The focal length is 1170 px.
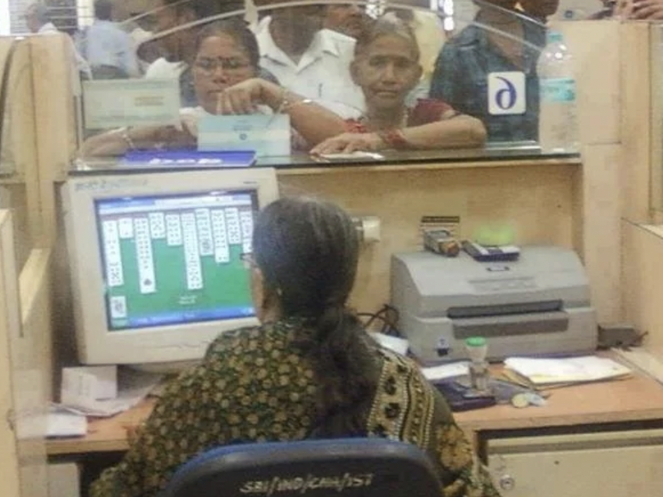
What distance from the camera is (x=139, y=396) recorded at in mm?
2277

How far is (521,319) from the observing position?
7.96 ft

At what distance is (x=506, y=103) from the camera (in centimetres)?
264

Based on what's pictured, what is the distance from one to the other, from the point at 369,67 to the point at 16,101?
2.77 ft

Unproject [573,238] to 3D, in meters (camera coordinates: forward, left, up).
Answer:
(2.65, -0.55, 0.02)

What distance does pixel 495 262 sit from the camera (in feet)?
8.12

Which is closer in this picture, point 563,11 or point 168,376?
point 168,376

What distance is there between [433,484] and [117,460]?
0.89 meters

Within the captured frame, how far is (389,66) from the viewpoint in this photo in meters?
2.71

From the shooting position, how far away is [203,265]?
232cm

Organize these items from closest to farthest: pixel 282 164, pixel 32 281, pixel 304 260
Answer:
1. pixel 304 260
2. pixel 32 281
3. pixel 282 164

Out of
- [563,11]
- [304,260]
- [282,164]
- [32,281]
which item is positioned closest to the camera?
[304,260]

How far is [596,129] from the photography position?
8.45ft

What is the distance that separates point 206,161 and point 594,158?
0.85 metres

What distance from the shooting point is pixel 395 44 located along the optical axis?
271 cm

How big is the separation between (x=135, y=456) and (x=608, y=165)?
52.2 inches

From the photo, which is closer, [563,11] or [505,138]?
[505,138]

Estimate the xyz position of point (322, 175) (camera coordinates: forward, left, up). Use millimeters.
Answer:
(2531, 19, 159)

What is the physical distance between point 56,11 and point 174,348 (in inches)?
86.2

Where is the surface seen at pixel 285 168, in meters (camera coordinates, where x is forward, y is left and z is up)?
(2.47, 0.10, 0.17)

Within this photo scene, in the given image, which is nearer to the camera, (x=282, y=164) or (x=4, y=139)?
(x=4, y=139)

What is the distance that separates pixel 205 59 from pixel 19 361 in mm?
1202

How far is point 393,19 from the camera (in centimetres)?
276
